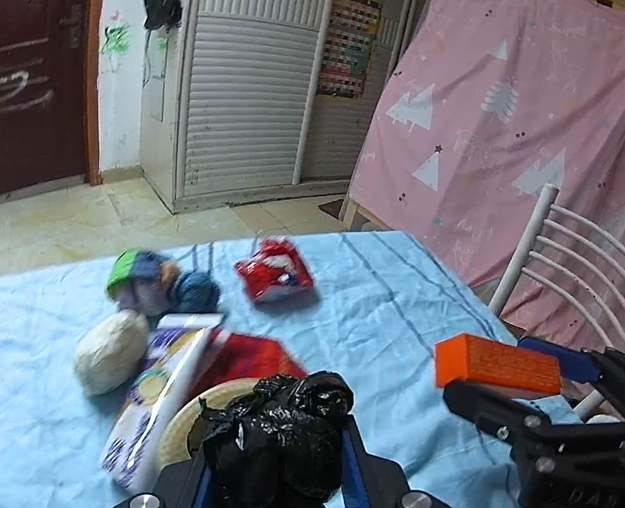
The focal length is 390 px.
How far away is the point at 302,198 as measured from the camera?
2360 millimetres

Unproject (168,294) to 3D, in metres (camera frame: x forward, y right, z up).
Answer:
(0.263, -0.102, -0.027)

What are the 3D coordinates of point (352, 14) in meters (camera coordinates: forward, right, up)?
(1.917, 0.252, 1.392)

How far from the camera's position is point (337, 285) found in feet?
1.143

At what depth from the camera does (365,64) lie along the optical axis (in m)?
2.177

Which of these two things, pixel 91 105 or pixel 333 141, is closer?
pixel 91 105

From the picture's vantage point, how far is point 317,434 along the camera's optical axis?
0.323ft

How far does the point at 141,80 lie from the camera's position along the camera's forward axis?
1.969 meters

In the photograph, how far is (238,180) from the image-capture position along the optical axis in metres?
2.076

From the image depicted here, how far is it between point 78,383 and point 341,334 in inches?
7.71

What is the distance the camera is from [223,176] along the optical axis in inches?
79.03

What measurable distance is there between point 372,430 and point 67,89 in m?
2.332

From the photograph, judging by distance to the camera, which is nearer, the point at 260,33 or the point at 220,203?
the point at 260,33

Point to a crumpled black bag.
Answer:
(278, 460)

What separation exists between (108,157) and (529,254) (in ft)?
7.461

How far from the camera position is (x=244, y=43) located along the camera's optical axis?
1.653 m

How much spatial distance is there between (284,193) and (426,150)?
1003 mm

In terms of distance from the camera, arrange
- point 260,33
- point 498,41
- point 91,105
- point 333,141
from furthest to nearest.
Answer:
point 333,141
point 91,105
point 260,33
point 498,41
